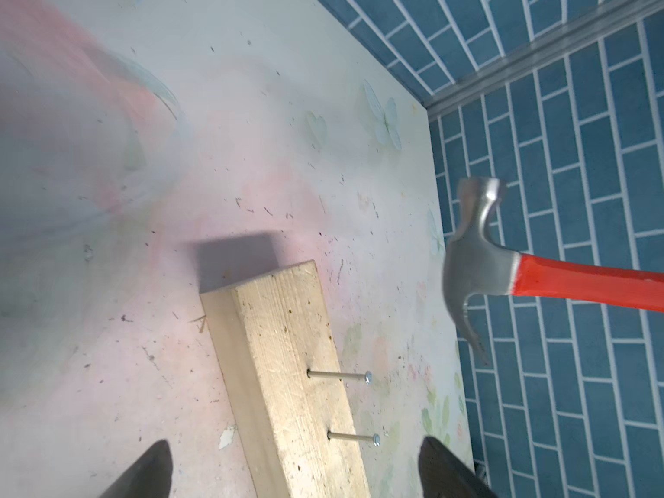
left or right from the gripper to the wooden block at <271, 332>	left
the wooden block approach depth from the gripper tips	0.09 m
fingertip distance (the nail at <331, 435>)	0.14 m
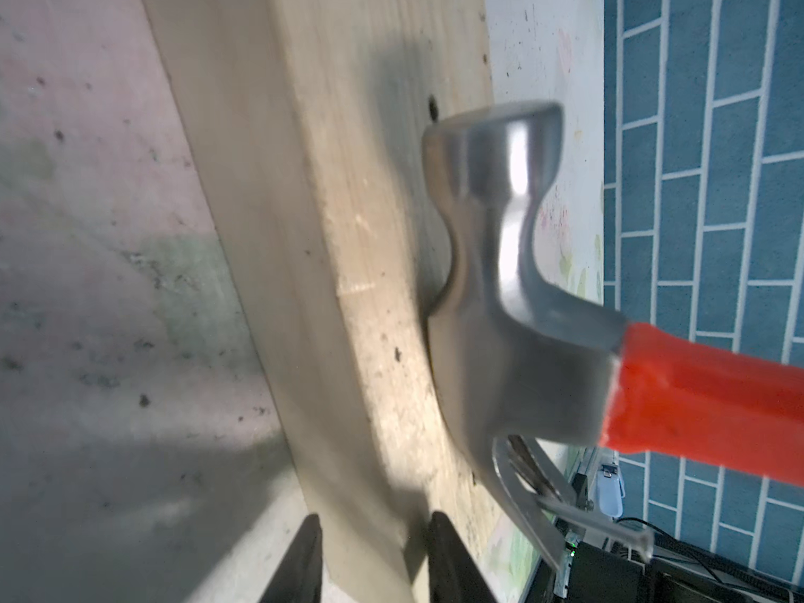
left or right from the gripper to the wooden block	left
